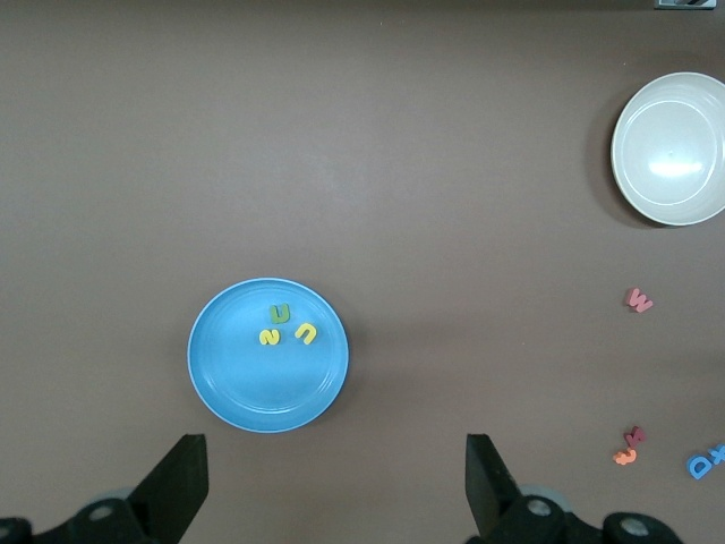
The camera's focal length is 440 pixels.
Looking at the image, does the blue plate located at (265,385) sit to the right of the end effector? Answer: no
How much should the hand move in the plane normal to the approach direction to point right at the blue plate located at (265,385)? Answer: 12.0 centimetres left and 11.4 centimetres down
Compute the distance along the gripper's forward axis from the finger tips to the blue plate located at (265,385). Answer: 39.5 centimetres
